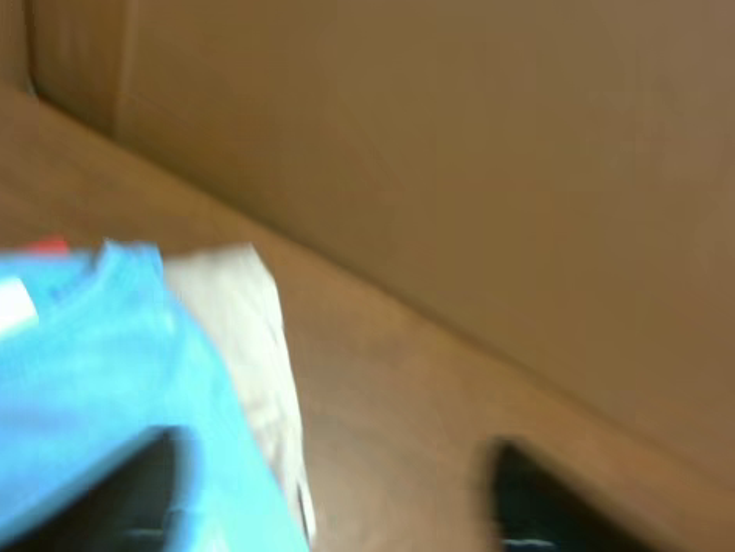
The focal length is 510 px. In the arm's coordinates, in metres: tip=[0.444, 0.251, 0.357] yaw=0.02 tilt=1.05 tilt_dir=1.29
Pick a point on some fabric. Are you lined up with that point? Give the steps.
Fabric: pixel (221, 282)
Going straight down, the gripper lands at: (114, 531)
Error right in the picture ≈ 0.029 m
Error up in the picture ≈ 0.167 m
Picture right, in the arm's axes = (cos(yaw), sin(yaw)) = (cos(0.02), sin(0.02)) = (1.000, 0.020)
Picture up, in the arm's axes = (-sin(yaw), cos(yaw)) = (-0.020, 1.000)
Move = error right × picture right + error up × picture up = 0.029 × (1.000, 0.020) + 0.167 × (-0.020, 1.000) = (0.026, 0.168) m
Goal = tip + move = (0.444, 0.251) + (0.026, 0.168) = (0.470, 0.419) m
Distance to move = √(0.026² + 0.168²) = 0.170 m
Lined up (within 0.02 m)? 0.170 ≥ 0.02, so no
